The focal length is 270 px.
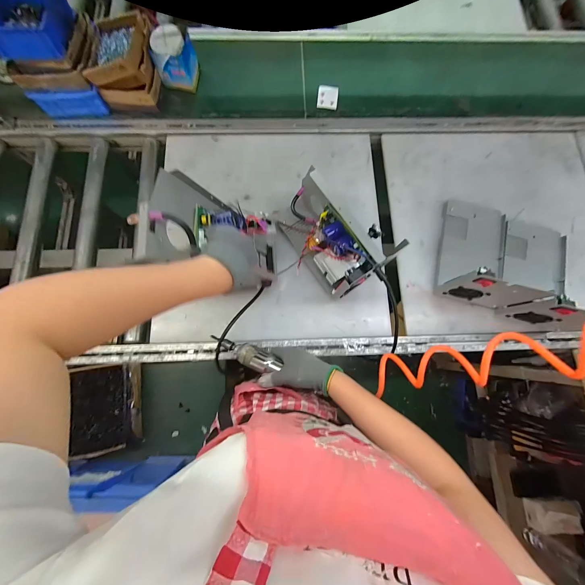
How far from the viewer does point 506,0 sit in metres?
0.984

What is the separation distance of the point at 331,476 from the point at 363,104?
94.2 centimetres

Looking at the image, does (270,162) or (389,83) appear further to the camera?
(389,83)

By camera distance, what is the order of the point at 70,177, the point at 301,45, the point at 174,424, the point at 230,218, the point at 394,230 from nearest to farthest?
the point at 230,218 < the point at 174,424 < the point at 394,230 < the point at 301,45 < the point at 70,177

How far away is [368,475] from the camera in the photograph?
22.4 centimetres

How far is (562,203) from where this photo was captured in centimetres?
73.8

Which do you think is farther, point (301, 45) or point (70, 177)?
point (70, 177)

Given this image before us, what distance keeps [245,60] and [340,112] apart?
335 millimetres

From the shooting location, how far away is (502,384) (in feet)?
3.247

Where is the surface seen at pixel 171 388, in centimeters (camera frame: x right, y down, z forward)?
(-27.8, 22.3, 61.4)

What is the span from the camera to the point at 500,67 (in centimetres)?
85.9

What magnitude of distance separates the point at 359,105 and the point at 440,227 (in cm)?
44.5

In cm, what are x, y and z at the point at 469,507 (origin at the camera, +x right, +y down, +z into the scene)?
(19.6, 23.8, 29.5)

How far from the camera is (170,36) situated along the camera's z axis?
2.264 feet

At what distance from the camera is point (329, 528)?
0.567 feet

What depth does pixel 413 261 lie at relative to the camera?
0.708 metres

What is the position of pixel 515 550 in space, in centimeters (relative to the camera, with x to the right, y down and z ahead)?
(21.8, 25.2, 26.0)

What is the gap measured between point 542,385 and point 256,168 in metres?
1.140

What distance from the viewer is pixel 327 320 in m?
0.662

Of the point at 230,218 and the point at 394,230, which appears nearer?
the point at 230,218

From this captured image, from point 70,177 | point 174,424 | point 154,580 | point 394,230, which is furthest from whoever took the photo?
point 70,177

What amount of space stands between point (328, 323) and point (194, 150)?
605 mm

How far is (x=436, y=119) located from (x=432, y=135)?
0.221 feet
